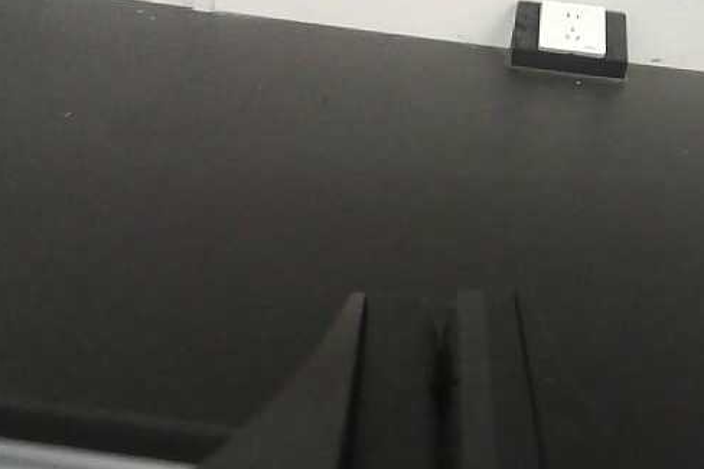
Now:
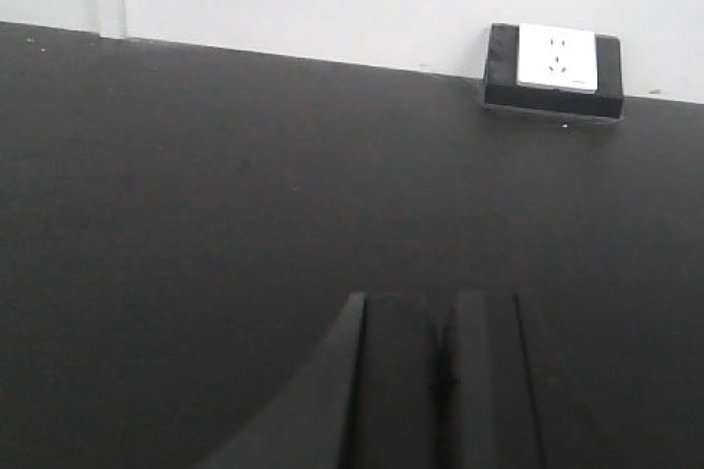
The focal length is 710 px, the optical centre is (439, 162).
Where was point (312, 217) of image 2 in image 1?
[380, 133]
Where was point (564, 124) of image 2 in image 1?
[577, 81]
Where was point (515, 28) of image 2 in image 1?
[538, 4]
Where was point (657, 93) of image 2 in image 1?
[657, 61]
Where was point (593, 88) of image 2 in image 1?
[602, 53]
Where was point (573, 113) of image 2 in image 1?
[585, 73]
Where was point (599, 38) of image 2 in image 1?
[608, 13]
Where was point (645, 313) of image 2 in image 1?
[629, 198]
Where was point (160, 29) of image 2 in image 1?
[243, 4]
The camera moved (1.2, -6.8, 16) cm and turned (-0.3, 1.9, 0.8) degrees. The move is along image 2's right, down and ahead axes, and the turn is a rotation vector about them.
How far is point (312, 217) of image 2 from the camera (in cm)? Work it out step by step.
In image 1: (380, 133)
Lens distortion: small
Without the rotation = (380, 133) rotated by (0.3, -1.9, -0.8) degrees = (356, 130)
Disparity in y = 130 - 217 = -87 px
Pixels from centre = 130 - 162 = -32 px
Depth = (focal length * move down - pixels from centre * move ahead) / disparity = (710 * (-6.8) - (-32) * 16) / (-87) = (-4828 - (-512)) / (-87) = -4316 / (-87) = 49.6 cm
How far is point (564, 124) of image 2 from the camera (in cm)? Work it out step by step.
In image 1: (577, 81)
Lens distortion: small
Without the rotation = (577, 81) rotated by (0.3, -1.9, -0.8) degrees = (552, 76)
Disparity in y = 76 - 124 = -48 px
Pixels from centre = 76 - 162 = -86 px
Depth = (focal length * move down - pixels from centre * move ahead) / disparity = (710 * (-6.8) - (-86) * 16) / (-48) = (-4828 - (-1376)) / (-48) = -3452 / (-48) = 71.9 cm
